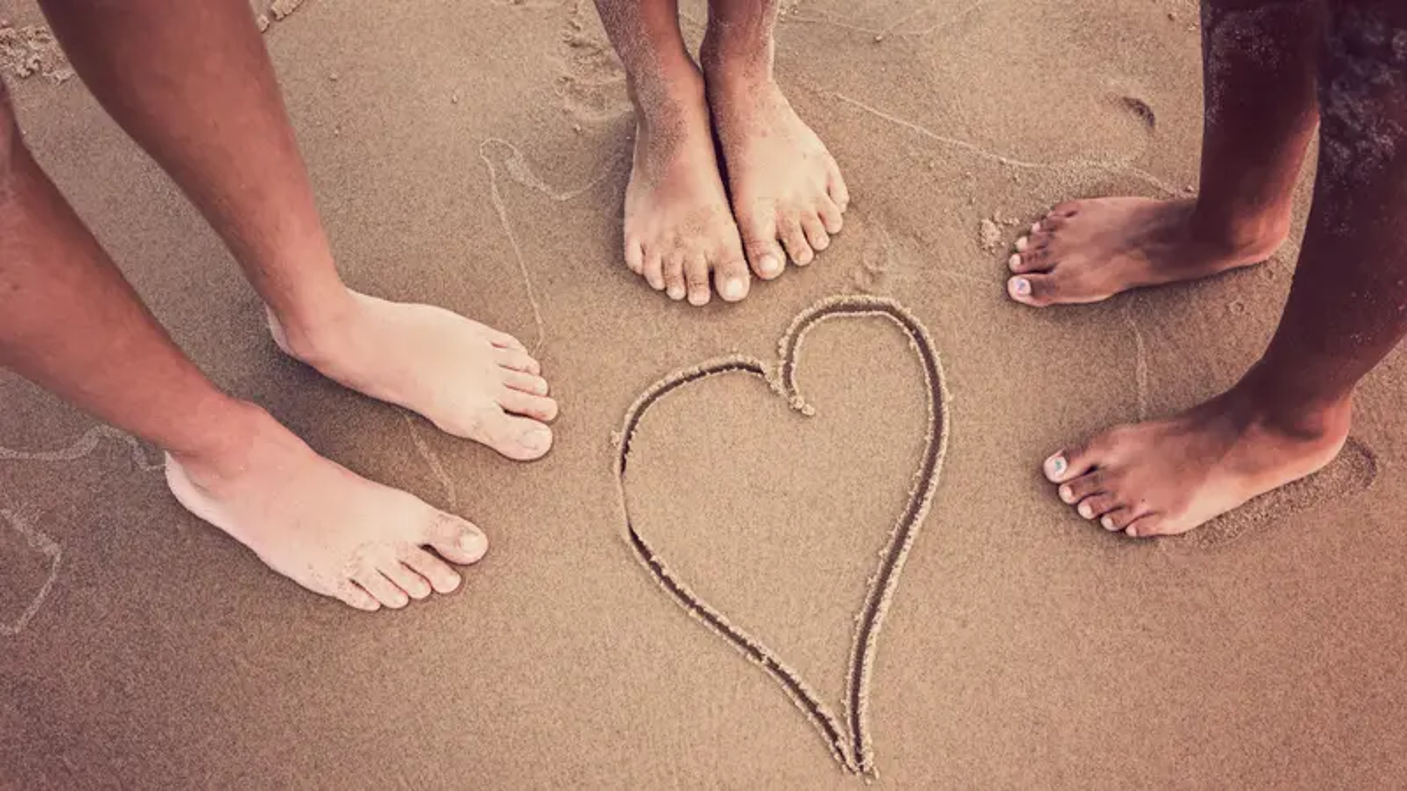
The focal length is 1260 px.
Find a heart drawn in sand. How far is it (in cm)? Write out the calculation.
Location: (890, 559)
Edges: (813, 306), (845, 767)
Size in pixels = √((845 - 813)² + (767 - 306)²) = 462 px
Real size ≈ 36.0 cm
Distance = focal length · real size / size in pixels = 1260 · 36.0 / 462 = 98.2 cm
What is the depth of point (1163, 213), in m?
1.036
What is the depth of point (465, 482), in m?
1.033
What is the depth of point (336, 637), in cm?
99.4
